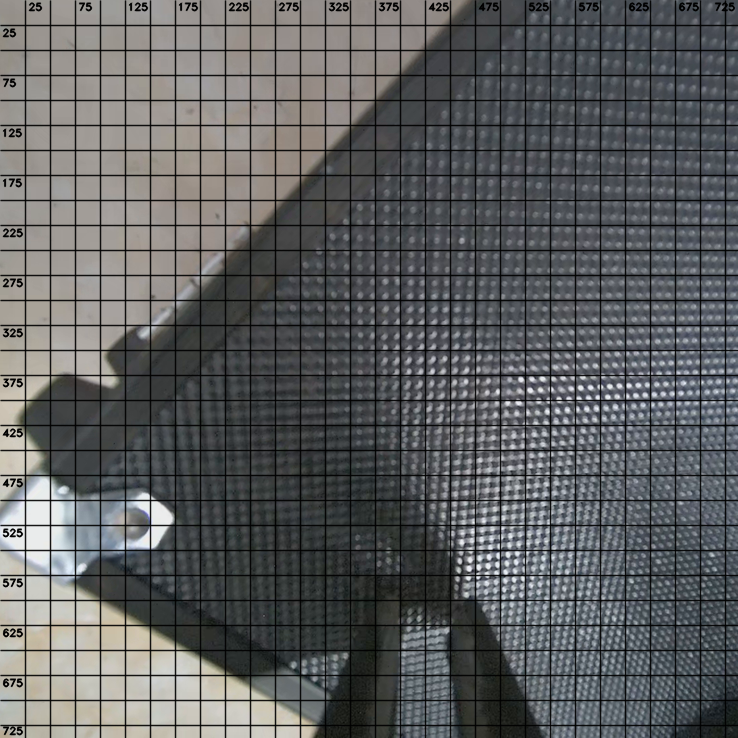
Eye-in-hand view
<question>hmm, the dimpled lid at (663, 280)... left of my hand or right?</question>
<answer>right</answer>
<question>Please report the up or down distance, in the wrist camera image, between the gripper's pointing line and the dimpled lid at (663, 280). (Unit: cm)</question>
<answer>6.1 cm up</answer>
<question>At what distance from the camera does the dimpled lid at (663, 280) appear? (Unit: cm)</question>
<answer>8.0 cm</answer>
